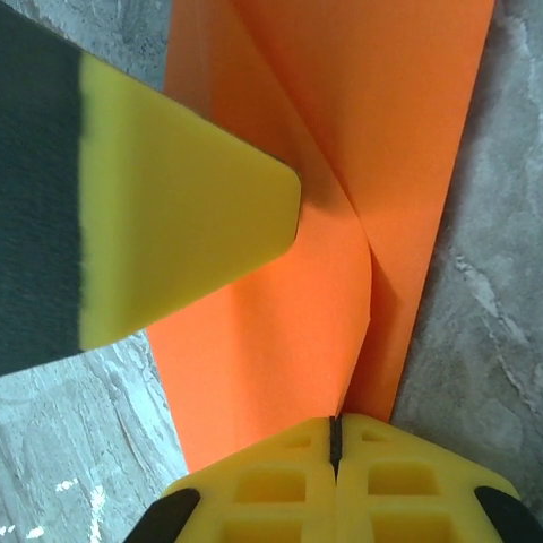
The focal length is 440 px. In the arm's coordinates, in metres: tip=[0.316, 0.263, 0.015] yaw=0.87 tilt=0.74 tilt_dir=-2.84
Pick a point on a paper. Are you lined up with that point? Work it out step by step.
Paper: at (342, 102)
Going straight down, the gripper lands at: (347, 432)
Gap right in the picture ≈ 0.004 m
Gap up in the picture ≈ 0.068 m
Picture right, in the arm's axes = (cos(yaw), sin(yaw)) = (cos(0.87), sin(0.87)) = (0.645, 0.764)
Picture up, in the arm's axes = (-sin(yaw), cos(yaw)) = (-0.764, 0.645)
Move = gap right × picture right + gap up × picture up = 0.004 × (0.645, 0.764) + 0.068 × (-0.764, 0.645) = (-0.049, 0.047) m
Goal = tip + move = (0.316, 0.263) + (-0.049, 0.047) = (0.267, 0.310) m
Length of the move = √((-0.049)² + 0.047²) = 0.068 m
Lined up (within 0.02 m)? 0.068 ≥ 0.02, so no
